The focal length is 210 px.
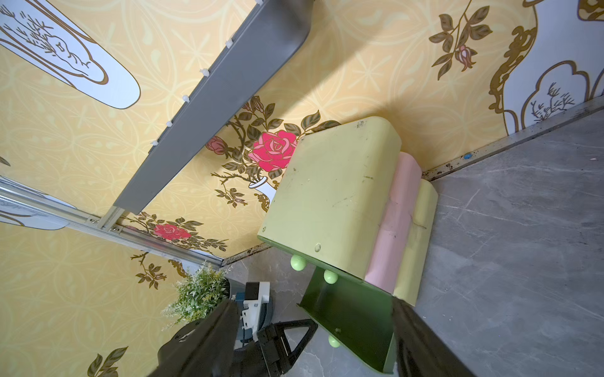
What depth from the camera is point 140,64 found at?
32.8 cm

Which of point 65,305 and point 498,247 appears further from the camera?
point 65,305

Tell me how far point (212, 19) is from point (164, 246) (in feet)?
2.482

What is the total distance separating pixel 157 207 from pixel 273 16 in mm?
654

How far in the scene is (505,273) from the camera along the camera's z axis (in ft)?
0.989

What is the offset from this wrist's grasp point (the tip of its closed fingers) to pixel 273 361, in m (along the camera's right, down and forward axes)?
(-0.052, 0.182, 0.212)

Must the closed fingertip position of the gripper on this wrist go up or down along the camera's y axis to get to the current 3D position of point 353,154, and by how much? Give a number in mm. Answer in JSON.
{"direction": "up", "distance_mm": 94}

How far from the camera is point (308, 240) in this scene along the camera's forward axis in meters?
0.266

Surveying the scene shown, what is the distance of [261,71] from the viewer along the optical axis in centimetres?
17.9

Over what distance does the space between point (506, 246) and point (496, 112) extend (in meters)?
0.211

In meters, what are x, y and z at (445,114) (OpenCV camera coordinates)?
(0.239, -0.123, 0.370)

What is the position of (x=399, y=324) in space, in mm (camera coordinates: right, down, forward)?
(36, 50, 85)

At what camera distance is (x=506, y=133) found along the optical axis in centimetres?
39.0

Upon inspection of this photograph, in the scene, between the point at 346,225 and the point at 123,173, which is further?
the point at 123,173

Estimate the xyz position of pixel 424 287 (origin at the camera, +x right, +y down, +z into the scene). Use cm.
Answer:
(19.6, 15.5, 35.9)

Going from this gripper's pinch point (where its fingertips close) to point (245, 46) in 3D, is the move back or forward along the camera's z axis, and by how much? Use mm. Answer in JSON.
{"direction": "forward", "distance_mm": 71}

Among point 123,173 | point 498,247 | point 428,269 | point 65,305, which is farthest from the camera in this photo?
point 65,305

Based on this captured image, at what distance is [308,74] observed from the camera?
1.103ft

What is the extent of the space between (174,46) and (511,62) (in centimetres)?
49.0

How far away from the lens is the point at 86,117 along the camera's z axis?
1.309ft

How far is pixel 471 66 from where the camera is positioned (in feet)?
1.024

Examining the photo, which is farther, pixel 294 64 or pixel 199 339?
pixel 294 64

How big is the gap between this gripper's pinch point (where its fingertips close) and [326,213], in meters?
0.174

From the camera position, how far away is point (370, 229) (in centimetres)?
26.2

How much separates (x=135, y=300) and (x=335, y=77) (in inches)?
33.59

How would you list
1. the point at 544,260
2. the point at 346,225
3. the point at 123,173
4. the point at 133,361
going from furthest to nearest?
1. the point at 133,361
2. the point at 123,173
3. the point at 544,260
4. the point at 346,225
